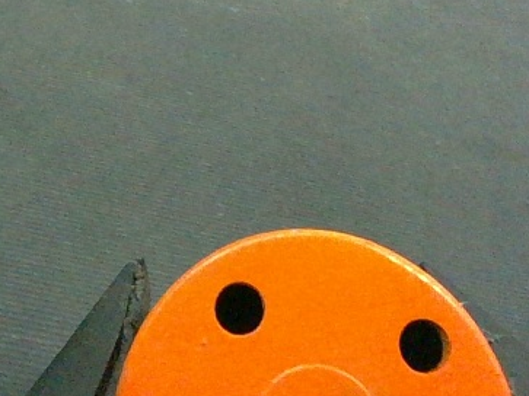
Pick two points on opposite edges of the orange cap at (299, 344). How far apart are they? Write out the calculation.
Real size ≈ 4.1 cm
Edge pixels: (131, 344), (488, 344)
Size in pixels = 488 - 131 = 357 px
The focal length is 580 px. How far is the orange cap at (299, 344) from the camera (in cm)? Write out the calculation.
Distance from the camera = focal length × real size / size in pixels = 580 × 4.1 / 357 = 6.7 cm
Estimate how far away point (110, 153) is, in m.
0.299
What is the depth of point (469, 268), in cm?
29.4
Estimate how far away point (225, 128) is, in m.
0.322
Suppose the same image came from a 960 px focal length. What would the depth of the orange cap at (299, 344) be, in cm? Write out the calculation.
Distance from the camera = focal length × real size / size in pixels = 960 × 4.1 / 357 = 11.0 cm
